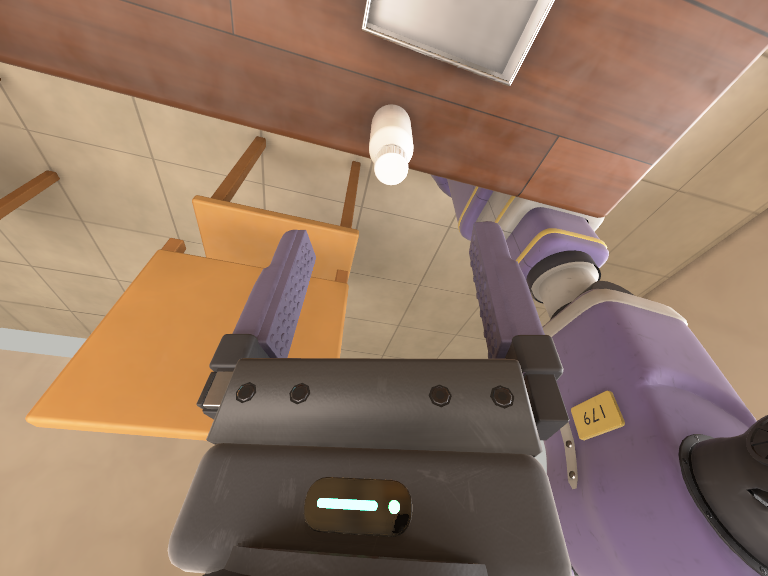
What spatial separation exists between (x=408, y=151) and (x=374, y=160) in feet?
0.12

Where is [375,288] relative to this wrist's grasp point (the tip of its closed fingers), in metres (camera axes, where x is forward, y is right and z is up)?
(1.596, -0.052, -0.023)

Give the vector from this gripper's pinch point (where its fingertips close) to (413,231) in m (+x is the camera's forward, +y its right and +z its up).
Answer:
(1.288, 0.138, 0.249)

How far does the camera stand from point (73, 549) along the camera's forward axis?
176.5 cm

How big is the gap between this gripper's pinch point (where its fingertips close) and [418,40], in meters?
0.27

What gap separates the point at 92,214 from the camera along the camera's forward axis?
1372mm

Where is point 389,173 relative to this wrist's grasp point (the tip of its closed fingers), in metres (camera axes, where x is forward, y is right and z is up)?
(0.152, 0.003, 0.088)

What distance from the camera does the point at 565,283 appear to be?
516 mm

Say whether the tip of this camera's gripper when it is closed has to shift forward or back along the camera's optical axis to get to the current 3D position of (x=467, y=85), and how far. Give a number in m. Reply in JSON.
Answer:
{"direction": "forward", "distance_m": 0.192}

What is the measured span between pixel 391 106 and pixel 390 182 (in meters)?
0.11

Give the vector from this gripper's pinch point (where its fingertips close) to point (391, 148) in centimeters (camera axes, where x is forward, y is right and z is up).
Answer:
(14.3, 0.5, 10.7)

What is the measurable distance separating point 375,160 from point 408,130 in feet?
0.19

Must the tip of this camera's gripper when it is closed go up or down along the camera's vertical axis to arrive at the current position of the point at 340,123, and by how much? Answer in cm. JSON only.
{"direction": "up", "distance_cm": 17.4}

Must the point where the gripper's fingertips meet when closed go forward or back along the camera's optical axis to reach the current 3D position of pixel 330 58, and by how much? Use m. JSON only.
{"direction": "forward", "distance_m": 0.176}

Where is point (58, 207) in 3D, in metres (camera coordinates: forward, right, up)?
(1.346, -1.474, 0.365)

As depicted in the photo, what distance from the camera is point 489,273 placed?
0.10 metres

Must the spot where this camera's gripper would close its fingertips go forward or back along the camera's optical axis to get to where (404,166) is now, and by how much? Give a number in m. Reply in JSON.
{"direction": "forward", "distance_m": 0.146}

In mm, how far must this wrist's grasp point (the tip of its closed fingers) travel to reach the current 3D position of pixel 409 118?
274

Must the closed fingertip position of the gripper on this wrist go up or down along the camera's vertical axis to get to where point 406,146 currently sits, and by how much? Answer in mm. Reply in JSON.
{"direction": "up", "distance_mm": 118}

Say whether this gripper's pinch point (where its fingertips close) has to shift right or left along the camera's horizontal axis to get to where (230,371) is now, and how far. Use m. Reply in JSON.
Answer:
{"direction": "left", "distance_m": 0.045}
